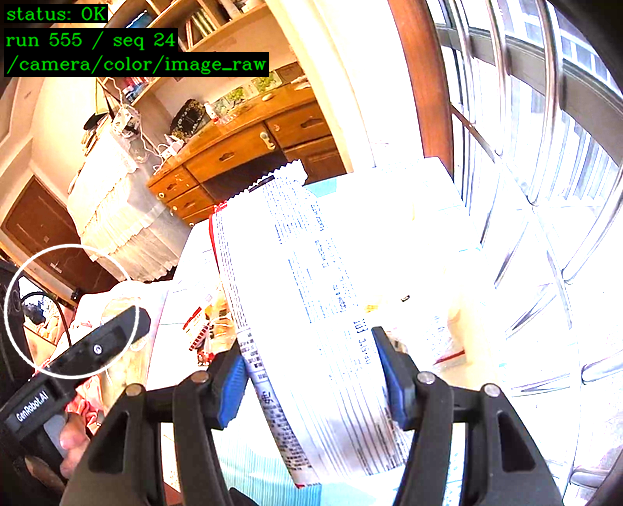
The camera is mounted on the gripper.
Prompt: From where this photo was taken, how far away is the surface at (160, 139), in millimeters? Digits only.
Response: 1138

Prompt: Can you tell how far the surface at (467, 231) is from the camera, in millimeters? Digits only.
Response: 306

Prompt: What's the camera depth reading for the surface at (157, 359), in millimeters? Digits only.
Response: 431

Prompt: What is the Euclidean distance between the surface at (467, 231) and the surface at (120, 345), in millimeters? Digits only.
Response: 416

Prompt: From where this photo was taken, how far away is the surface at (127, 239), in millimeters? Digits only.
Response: 1351

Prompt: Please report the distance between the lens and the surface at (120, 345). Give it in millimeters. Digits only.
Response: 96

